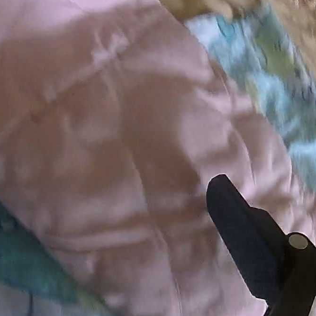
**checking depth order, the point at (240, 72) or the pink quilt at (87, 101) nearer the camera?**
The pink quilt at (87, 101).

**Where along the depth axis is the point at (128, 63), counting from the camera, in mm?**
134 mm.

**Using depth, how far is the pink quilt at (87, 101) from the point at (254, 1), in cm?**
37.2 cm.

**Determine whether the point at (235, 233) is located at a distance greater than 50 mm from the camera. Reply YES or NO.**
YES.

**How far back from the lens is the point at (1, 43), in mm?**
99 mm.

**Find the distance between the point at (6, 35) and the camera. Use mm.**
101 mm.

